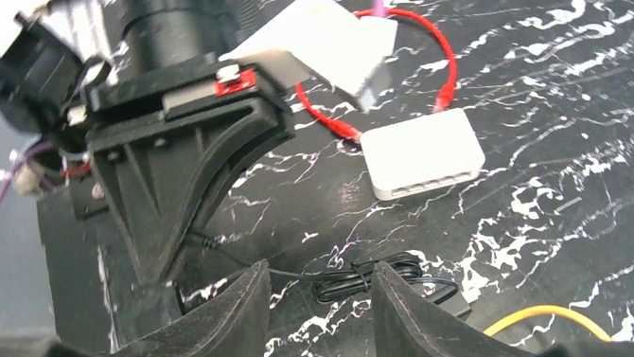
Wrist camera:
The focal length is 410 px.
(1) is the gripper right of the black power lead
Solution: No.
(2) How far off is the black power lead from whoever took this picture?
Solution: ~36.4 centimetres.
